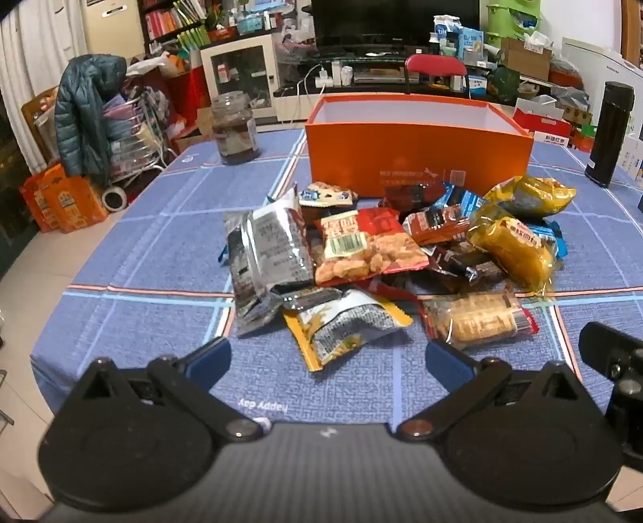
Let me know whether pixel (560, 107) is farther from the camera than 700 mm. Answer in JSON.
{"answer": true}
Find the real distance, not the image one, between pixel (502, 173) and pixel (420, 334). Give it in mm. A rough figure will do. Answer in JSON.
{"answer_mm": 245}
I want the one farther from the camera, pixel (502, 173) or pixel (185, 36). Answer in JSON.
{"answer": "pixel (185, 36)"}
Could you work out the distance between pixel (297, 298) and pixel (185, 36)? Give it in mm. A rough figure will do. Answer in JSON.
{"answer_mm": 2252}
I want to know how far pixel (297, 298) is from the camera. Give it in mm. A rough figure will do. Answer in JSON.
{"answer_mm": 232}
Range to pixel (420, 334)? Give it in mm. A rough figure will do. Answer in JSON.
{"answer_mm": 233}
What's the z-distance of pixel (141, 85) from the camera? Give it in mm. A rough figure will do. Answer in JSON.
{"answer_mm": 1129}
